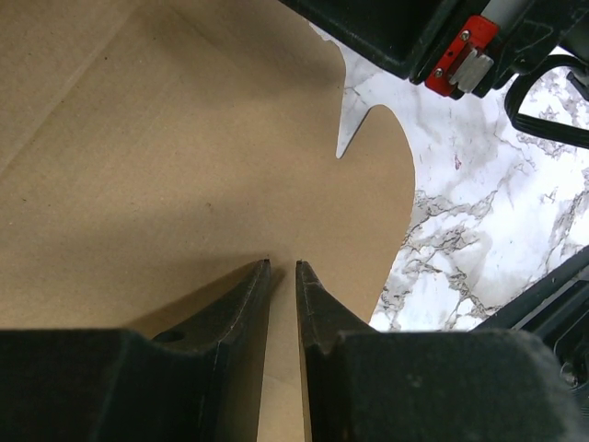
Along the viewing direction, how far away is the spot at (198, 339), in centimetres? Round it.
7 centimeters

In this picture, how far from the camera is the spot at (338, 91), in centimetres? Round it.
18 centimeters

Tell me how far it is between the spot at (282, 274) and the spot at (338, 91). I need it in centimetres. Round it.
9 centimeters

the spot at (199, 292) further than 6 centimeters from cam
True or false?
true

